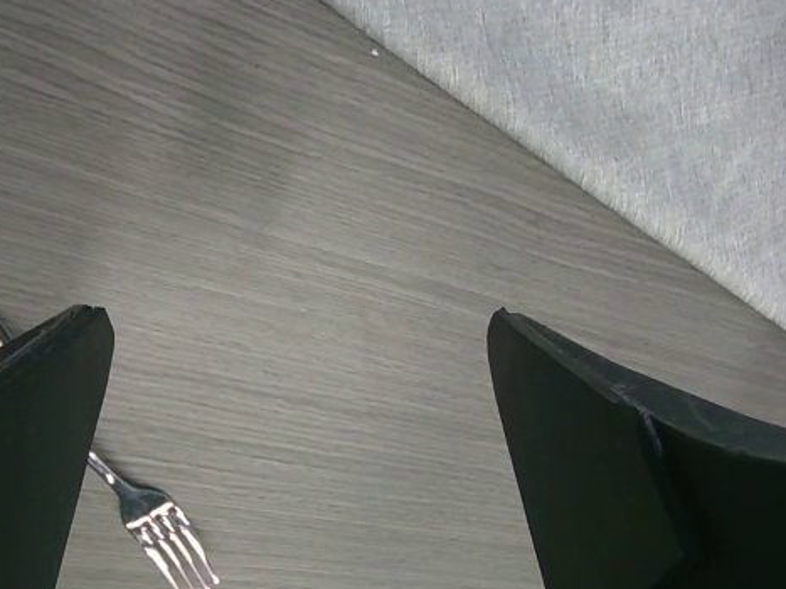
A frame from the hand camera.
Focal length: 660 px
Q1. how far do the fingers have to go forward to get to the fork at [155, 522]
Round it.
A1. The remaining forward travel before the fingers are even with the fork at [155, 522] is 1cm.

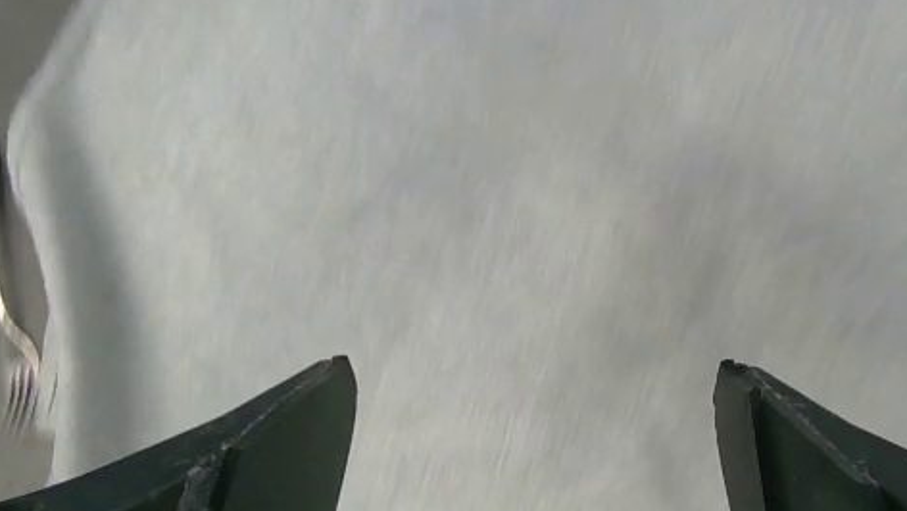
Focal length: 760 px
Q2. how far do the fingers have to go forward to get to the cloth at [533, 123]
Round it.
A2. The remaining forward travel before the fingers are even with the cloth at [533, 123] is 17cm.

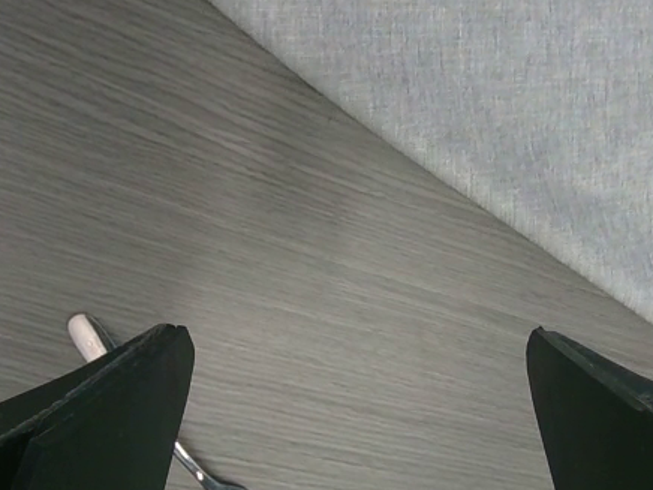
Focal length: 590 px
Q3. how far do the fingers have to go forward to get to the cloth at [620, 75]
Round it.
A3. The remaining forward travel before the fingers are even with the cloth at [620, 75] is 19cm.

